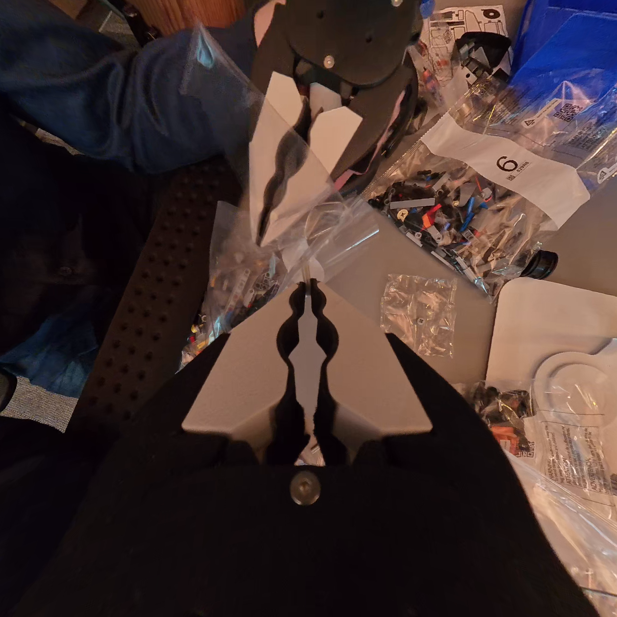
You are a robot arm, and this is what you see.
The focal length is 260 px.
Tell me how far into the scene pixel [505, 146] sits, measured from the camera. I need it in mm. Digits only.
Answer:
272
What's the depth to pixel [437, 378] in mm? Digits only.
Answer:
78
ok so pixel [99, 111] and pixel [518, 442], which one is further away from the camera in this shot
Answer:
pixel [99, 111]
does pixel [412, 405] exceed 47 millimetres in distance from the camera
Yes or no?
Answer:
Yes
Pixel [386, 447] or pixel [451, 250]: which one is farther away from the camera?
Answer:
pixel [451, 250]
